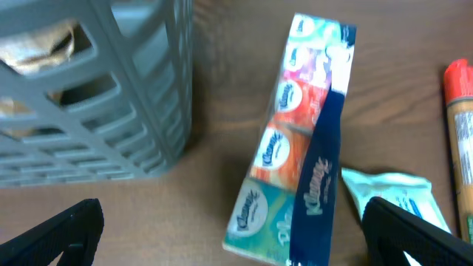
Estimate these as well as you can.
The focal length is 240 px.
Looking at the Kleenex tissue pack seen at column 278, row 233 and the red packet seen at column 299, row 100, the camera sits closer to the Kleenex tissue pack.
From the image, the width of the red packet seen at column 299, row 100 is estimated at 0.040 m.
